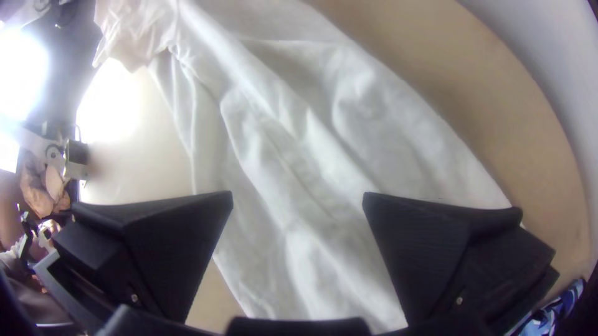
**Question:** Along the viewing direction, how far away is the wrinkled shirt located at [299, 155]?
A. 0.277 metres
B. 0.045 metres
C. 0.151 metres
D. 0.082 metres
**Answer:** C

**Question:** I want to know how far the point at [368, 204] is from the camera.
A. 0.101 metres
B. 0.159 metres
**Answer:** A

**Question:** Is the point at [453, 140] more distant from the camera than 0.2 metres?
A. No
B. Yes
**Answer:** A

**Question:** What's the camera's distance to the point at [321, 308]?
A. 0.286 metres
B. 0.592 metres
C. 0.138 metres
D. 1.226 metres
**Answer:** C

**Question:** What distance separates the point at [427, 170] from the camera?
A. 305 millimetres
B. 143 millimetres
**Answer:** B

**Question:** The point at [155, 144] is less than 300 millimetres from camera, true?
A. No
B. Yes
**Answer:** B

